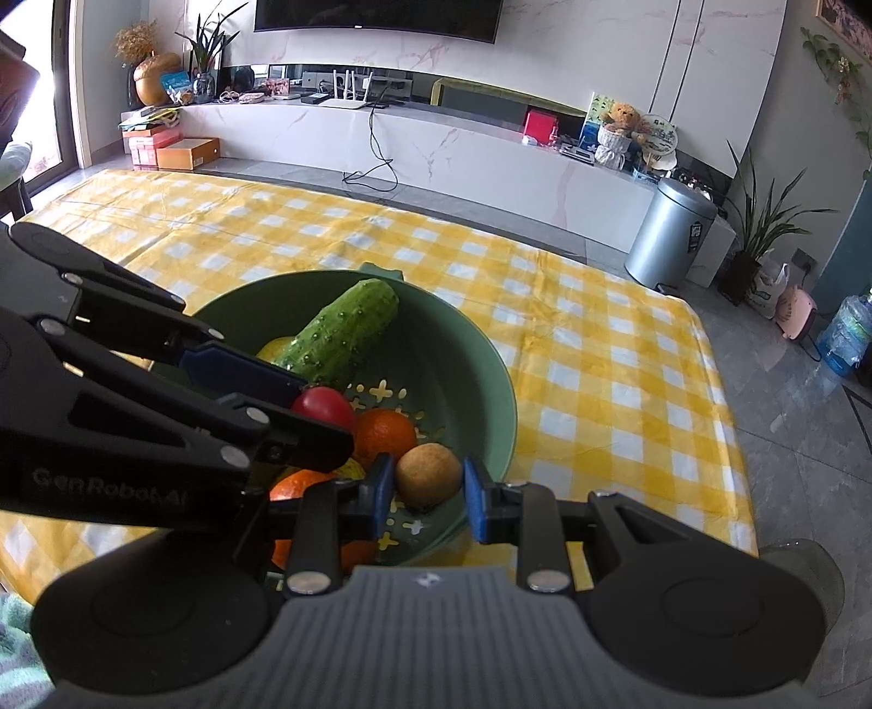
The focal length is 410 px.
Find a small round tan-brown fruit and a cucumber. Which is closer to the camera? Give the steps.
Small round tan-brown fruit: pixel (428, 471), depth: about 13.4 cm
Cucumber: pixel (337, 341), depth: about 20.3 cm
Compare the depths: 13.4 < 20.3
Answer: small round tan-brown fruit
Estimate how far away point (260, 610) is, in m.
0.047
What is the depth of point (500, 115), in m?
1.579
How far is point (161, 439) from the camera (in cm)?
6.9
